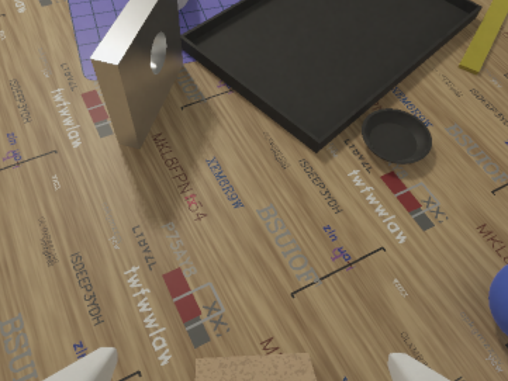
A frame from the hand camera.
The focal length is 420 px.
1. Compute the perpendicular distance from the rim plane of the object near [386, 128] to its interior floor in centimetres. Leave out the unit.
1
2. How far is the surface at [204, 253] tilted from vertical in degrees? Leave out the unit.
90
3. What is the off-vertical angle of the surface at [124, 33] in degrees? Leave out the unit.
90
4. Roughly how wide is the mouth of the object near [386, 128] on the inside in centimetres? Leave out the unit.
6
